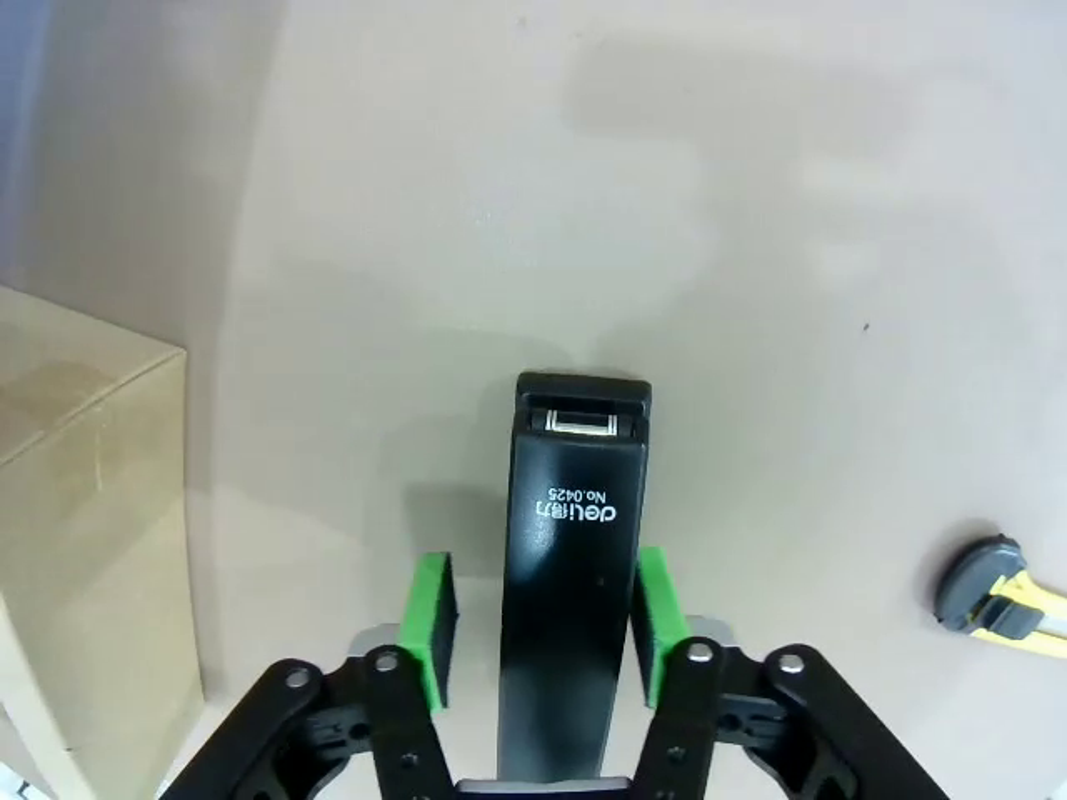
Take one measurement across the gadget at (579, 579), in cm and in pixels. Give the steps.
Physical size ≈ 2.7 cm
Edge pixels: (504, 575), (633, 583)
Size in the image = √((633 - 504)² + (583 - 575)²) = 129 px
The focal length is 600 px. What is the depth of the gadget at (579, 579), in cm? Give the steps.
Depth = focal length · physical size / size in the image = 600 · 2.7 / 129 = 12.6 cm
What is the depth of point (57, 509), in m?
0.110
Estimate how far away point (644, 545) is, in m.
0.163
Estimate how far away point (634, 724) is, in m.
0.197
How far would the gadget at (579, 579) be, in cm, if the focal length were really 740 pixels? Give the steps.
Depth = focal length · physical size / size in the image = 740 · 2.7 / 129 = 15.5 cm
